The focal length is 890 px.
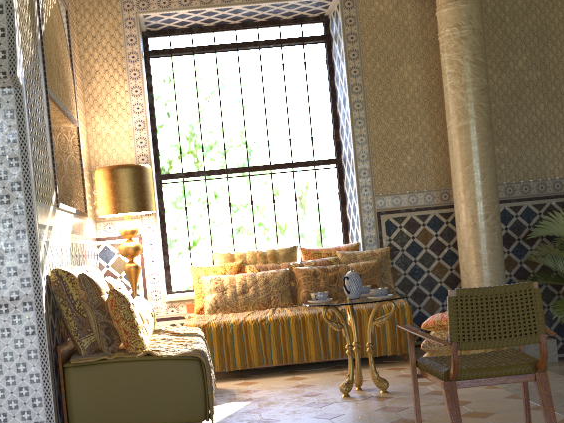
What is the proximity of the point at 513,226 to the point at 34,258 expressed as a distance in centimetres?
768

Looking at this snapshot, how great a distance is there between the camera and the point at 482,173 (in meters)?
11.7

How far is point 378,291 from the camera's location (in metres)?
8.87

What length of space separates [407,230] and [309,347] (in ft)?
8.34

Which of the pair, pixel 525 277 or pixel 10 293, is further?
pixel 525 277

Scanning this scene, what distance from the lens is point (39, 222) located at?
7500 millimetres

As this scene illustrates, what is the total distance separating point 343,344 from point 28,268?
16.3ft

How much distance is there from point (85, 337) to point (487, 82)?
22.0 feet

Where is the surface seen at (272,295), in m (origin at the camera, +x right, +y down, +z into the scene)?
(-0.13, 1.10, 11.52)

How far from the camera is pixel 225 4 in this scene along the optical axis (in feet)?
40.8

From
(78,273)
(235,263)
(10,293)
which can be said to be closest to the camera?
(10,293)

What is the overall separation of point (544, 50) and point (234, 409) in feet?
23.5

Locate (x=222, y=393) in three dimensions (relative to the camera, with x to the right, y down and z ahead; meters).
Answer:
(-0.67, 2.06, 9.88)

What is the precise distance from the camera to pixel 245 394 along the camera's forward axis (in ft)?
31.7

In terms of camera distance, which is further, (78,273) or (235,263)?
(235,263)

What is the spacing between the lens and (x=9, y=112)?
716 cm

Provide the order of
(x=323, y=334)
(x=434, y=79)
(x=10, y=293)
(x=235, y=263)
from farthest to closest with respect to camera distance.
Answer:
(x=434, y=79), (x=235, y=263), (x=323, y=334), (x=10, y=293)

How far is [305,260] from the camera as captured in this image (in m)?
12.2

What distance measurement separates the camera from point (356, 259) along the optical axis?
12.0 metres

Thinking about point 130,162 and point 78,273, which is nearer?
point 78,273

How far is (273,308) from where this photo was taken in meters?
11.5

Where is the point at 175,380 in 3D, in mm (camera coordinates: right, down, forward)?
(-921, 1464, 7559)

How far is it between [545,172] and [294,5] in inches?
167
